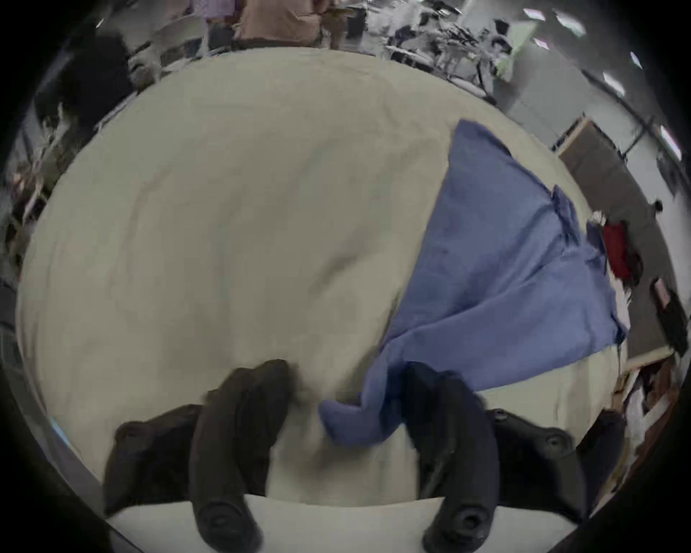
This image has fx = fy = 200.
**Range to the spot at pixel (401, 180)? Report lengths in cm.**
Roughly 15.8 cm.

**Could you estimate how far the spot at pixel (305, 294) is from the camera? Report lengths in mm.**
Roughly 114 mm.

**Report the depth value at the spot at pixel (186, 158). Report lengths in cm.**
Roughly 13.7 cm.

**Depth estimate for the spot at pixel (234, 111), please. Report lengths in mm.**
Roughly 173 mm.

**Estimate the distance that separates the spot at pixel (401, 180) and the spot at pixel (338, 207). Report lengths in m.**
Roughly 0.065 m.

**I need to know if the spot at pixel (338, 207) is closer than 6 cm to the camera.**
No.

